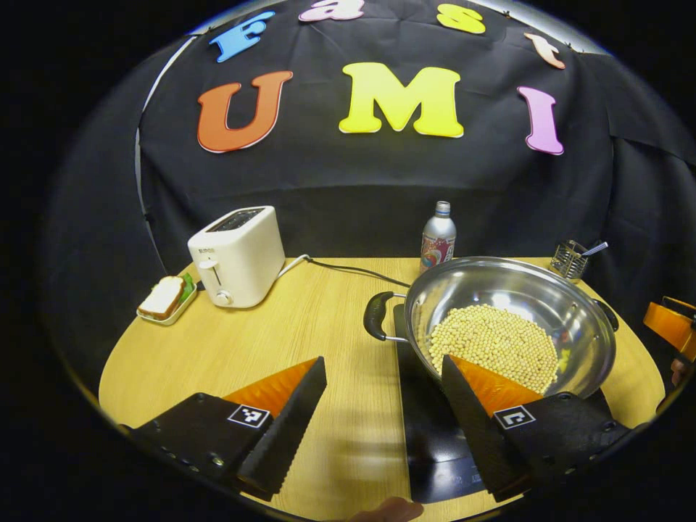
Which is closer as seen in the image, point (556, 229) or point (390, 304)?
point (390, 304)

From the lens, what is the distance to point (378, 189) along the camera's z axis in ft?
1.934

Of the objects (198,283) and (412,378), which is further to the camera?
(198,283)

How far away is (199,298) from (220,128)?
0.524 metres

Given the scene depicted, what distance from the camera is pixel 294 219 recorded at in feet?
2.097

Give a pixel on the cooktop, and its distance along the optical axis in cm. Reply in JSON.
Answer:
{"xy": [428, 435], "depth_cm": 16.0}

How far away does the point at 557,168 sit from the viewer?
45.0 cm

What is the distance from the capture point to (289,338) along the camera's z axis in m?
0.341

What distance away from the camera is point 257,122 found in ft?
1.619

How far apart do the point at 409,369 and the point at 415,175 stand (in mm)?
526

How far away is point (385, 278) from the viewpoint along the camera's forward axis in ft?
1.563

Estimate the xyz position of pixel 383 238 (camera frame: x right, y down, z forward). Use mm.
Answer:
(102, -75, 655)

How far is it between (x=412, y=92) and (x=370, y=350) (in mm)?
667

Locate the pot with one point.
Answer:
(508, 326)

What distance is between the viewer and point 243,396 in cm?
8.8

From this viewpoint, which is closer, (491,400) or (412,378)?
(491,400)

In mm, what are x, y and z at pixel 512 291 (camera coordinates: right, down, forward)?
(240, 51, 275)

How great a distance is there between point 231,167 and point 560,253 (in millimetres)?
909

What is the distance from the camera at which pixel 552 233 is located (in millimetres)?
553
